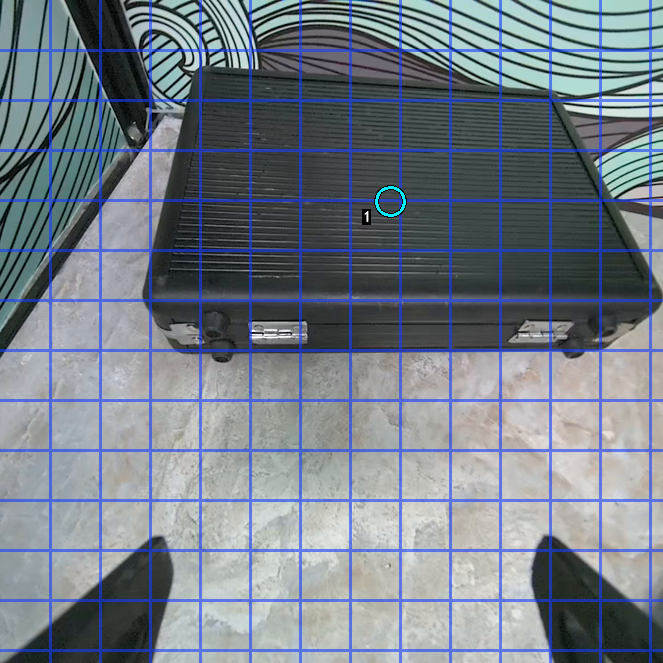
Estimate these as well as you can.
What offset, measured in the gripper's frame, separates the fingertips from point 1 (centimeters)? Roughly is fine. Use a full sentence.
From the current fingertip position, point 1 is reached by moving 2 cm right, 5 cm up and 19 cm forward.
